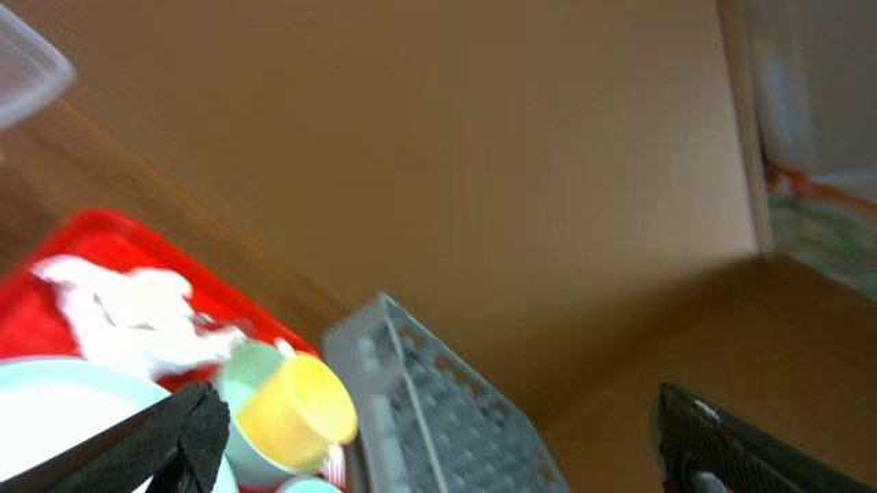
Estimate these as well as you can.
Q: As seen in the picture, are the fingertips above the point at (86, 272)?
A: no
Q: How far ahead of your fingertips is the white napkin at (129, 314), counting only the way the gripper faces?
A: 201 mm
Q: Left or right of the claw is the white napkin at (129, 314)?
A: left
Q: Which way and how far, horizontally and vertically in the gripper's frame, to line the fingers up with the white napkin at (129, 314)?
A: left by 231 mm, down by 117 mm
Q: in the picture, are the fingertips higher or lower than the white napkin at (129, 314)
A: lower
